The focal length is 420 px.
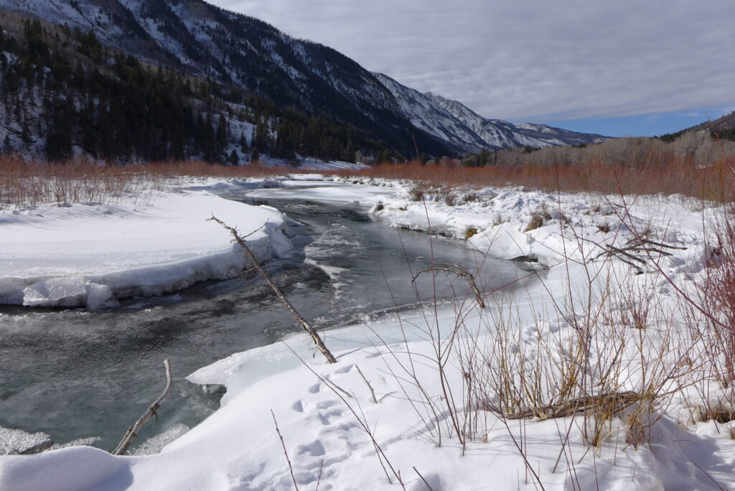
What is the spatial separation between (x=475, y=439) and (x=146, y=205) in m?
10.7

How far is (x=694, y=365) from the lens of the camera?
2.29 metres

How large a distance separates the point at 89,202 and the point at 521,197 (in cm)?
1119

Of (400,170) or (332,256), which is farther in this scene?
(400,170)

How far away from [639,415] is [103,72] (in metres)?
62.8

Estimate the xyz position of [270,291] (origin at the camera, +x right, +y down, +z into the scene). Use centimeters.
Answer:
(-145, 69, 631)

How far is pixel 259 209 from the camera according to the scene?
12250mm

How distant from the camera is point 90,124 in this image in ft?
143

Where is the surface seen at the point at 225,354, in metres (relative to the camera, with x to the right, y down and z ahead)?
(-1.42, 1.09, 4.21)

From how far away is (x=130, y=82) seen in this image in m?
51.6

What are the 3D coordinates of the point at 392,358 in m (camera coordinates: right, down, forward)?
(0.20, 0.89, 3.31)

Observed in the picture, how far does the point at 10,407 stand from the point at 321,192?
70.3 feet

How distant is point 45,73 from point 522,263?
52505 mm

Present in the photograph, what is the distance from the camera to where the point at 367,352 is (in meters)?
3.56

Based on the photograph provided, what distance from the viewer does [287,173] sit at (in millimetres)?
42531

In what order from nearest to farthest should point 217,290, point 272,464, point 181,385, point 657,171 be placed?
point 272,464, point 181,385, point 217,290, point 657,171

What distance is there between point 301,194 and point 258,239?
623 inches

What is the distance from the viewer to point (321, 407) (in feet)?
8.63

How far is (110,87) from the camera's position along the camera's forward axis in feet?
157

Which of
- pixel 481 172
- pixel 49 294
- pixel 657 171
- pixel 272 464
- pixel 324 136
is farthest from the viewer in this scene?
pixel 324 136

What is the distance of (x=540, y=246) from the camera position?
805 cm

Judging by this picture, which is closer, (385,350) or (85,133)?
(385,350)

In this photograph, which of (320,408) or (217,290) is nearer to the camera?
(320,408)
